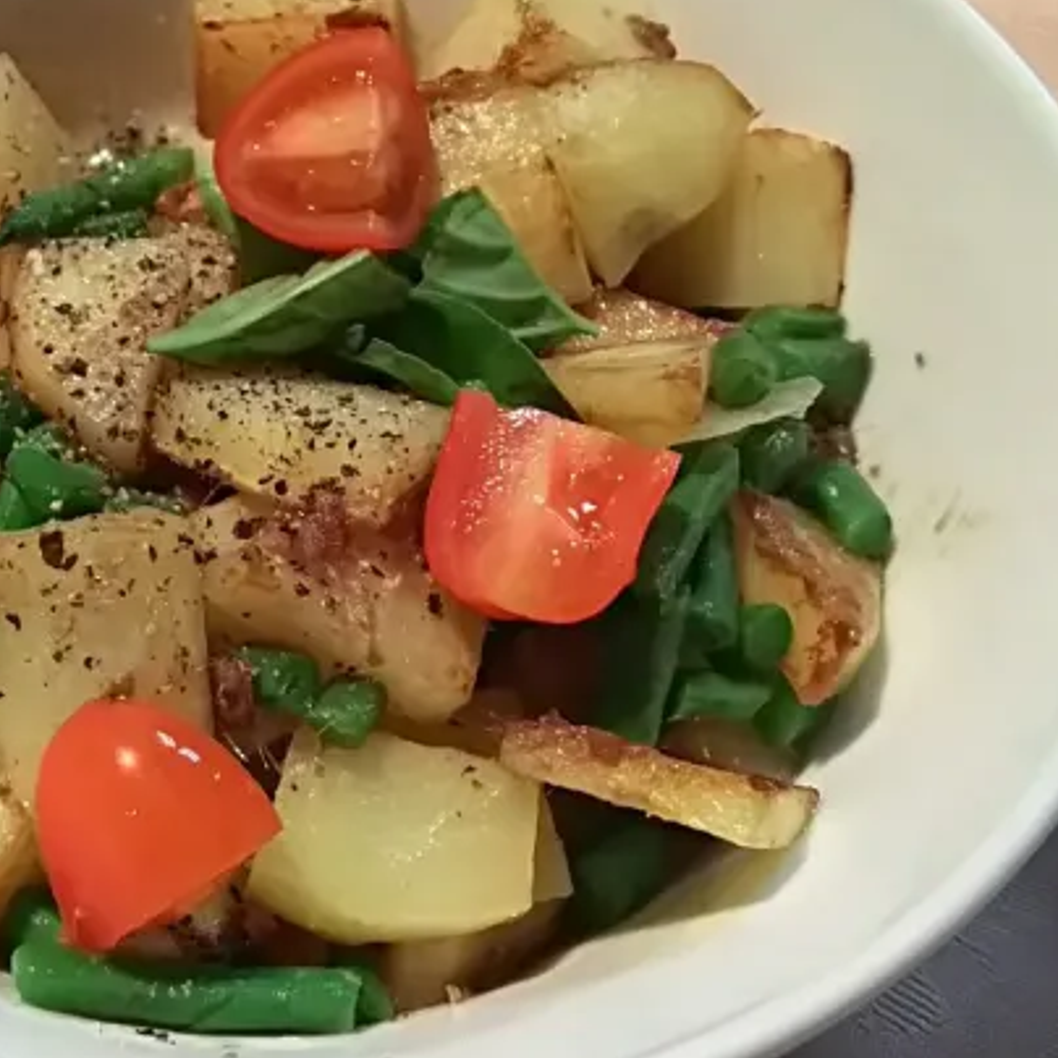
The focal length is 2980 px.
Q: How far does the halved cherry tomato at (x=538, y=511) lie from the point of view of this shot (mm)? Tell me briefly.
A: The range from the camera to the halved cherry tomato at (x=538, y=511) is 342mm.
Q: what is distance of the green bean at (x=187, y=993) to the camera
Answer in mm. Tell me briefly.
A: Relative to the camera, the green bean at (x=187, y=993) sits at a depth of 332mm.
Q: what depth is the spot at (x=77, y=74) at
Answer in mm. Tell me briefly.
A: The spot at (x=77, y=74) sits 433mm from the camera.
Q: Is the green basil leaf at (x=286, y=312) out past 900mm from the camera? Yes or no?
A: no
